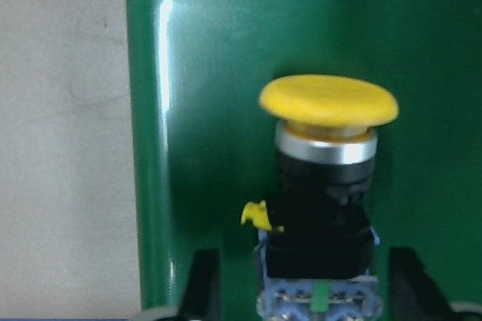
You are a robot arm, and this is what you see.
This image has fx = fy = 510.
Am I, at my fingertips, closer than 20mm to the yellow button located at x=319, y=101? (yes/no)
No
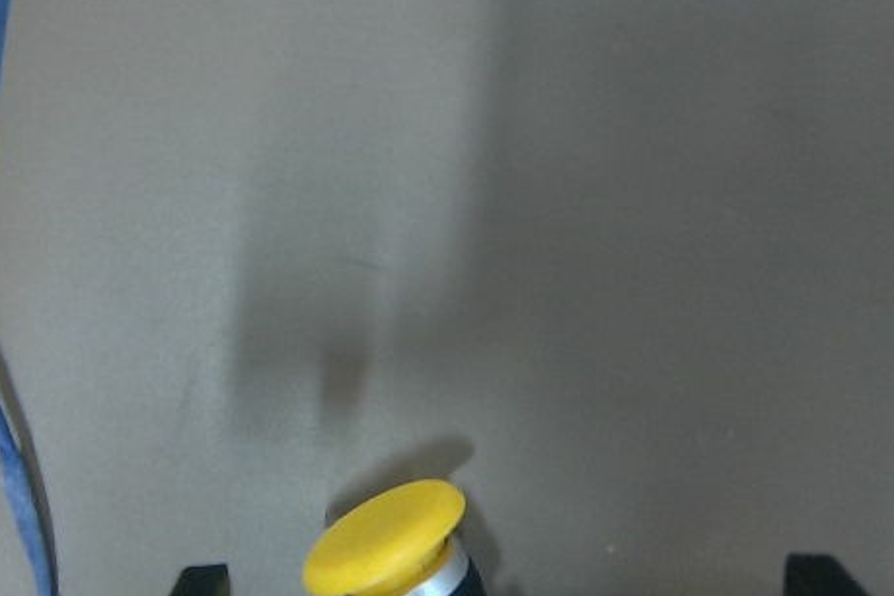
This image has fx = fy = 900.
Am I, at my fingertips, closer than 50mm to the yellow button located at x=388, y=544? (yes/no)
Yes
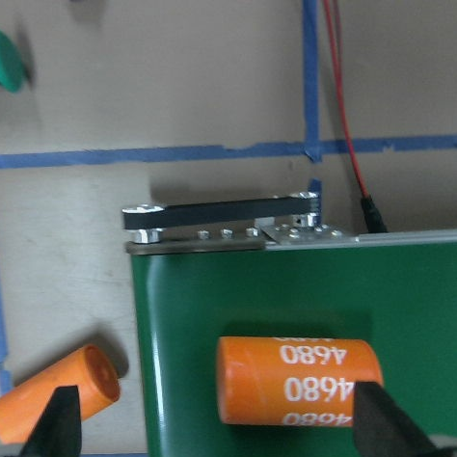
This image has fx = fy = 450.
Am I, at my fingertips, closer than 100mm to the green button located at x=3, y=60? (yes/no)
No
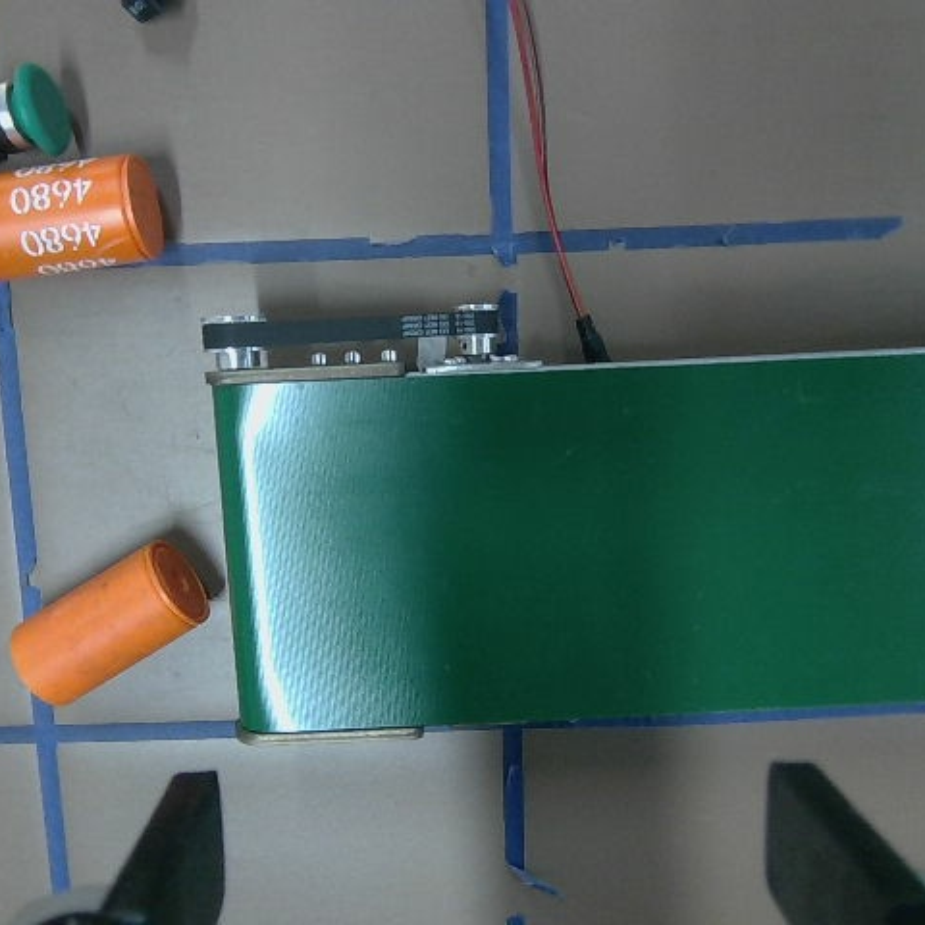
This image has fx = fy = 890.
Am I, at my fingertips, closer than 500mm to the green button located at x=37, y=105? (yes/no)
Yes
